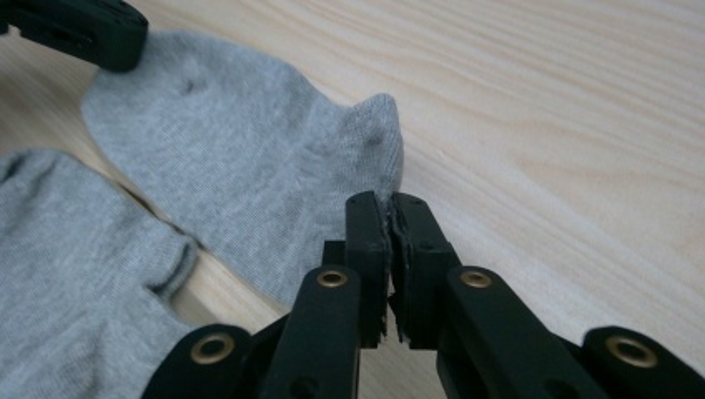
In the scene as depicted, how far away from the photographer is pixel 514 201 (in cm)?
13.4

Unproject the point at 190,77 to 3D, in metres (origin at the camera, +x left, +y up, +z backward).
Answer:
(0.072, 0.056, -0.162)

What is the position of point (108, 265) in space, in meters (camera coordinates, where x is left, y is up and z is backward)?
(0.086, -0.023, -0.127)

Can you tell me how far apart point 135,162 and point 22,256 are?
51 millimetres

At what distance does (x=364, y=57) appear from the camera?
0.572 feet

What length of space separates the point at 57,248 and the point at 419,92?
158 millimetres

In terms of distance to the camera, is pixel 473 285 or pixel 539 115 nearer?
pixel 473 285

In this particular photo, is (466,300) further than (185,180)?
No

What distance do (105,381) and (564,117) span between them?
7.56 inches

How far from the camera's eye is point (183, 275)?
0.127 meters

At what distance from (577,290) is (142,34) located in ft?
0.646

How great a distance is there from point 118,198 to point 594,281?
0.175 meters

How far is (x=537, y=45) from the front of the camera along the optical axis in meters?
0.170

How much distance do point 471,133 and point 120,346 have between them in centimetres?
14.8

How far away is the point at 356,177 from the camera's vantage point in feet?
0.360

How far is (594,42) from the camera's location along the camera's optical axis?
0.168 meters

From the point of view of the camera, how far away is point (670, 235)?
12.4 centimetres

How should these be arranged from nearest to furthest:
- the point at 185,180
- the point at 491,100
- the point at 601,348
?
1. the point at 601,348
2. the point at 185,180
3. the point at 491,100

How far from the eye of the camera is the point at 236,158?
13.9cm

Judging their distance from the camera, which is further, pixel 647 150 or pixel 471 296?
pixel 647 150

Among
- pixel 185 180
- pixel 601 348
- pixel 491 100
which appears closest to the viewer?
pixel 601 348

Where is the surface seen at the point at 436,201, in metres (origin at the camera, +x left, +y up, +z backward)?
(-0.032, -0.001, -0.136)

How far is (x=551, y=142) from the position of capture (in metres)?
0.145
